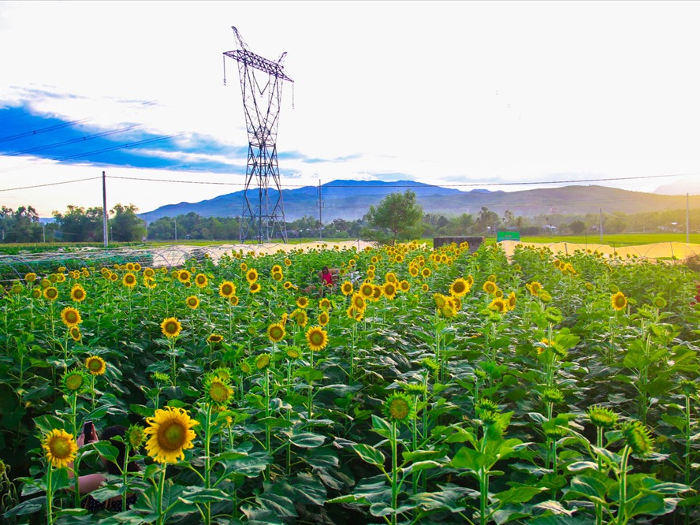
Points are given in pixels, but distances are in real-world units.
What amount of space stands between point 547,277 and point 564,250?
12094 millimetres

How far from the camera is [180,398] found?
3.45m

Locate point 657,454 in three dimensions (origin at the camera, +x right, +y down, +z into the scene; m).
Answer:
(1.16, 0.72, 1.86)

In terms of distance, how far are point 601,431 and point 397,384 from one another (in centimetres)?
85

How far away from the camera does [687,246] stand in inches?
715

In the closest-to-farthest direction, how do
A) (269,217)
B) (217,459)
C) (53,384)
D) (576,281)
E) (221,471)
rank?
(217,459), (221,471), (53,384), (576,281), (269,217)

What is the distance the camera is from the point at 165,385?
3425 mm

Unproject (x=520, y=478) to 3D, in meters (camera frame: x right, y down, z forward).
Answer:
(0.74, 0.93, 2.14)

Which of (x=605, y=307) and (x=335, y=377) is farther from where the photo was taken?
(x=605, y=307)

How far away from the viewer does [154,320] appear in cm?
518

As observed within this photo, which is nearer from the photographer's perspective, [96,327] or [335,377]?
[335,377]

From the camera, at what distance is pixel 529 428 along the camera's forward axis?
9.94 feet

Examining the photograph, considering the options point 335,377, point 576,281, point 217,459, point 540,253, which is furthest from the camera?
point 540,253

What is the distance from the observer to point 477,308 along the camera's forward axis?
448cm

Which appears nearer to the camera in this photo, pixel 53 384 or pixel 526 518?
pixel 526 518

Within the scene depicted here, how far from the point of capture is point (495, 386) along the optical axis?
2.67 metres

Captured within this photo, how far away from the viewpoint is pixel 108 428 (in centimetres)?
270

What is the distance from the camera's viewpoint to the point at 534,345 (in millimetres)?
3157

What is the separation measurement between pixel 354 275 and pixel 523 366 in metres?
5.07

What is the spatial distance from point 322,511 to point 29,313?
12.0ft

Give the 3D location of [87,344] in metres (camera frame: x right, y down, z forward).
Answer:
(-2.17, 0.68, 4.15)

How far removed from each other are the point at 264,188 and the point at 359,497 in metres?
36.9

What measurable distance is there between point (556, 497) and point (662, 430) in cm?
103
